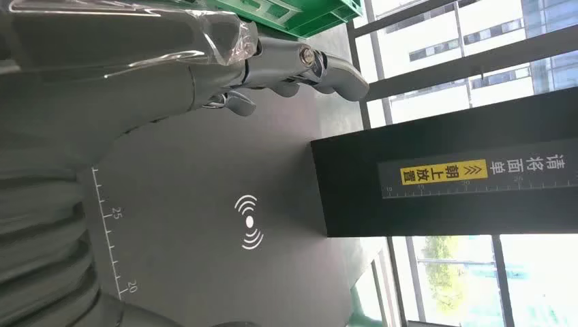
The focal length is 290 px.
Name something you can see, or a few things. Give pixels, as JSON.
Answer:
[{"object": "plate", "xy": [205, 212]}]

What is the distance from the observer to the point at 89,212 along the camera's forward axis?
0.545 feet

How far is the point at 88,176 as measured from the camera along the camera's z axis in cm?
16.9
